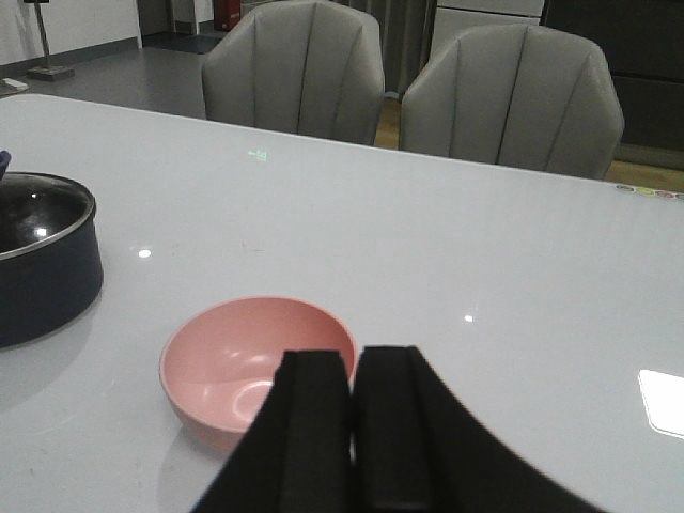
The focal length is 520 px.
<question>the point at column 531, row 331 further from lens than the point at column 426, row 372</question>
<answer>Yes.</answer>
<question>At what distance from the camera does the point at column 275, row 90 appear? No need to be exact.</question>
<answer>1397 mm.</answer>
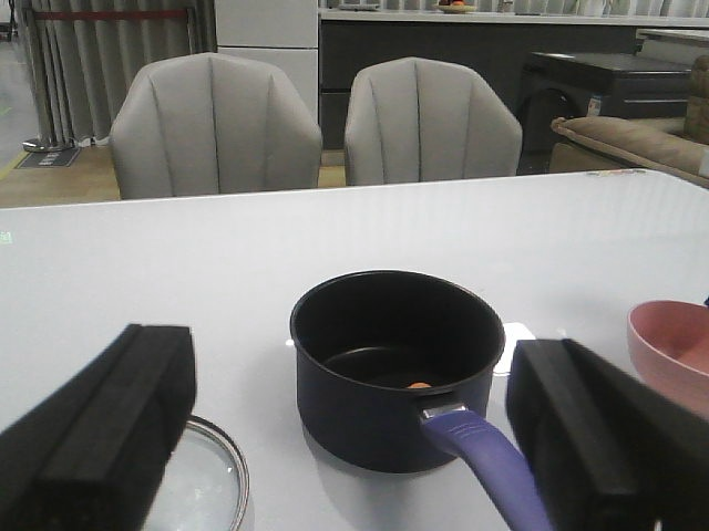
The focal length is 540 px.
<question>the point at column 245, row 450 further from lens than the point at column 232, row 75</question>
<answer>No.</answer>
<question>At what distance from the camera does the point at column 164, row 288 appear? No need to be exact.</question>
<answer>637 mm.</answer>
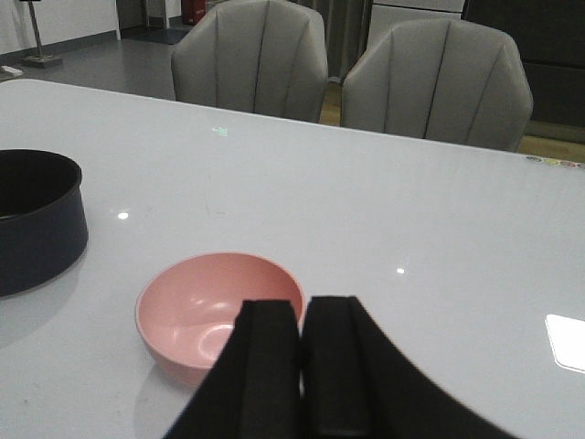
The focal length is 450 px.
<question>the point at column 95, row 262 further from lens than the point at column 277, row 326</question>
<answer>Yes.</answer>
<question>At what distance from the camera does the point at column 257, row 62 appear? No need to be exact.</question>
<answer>1385 mm.</answer>
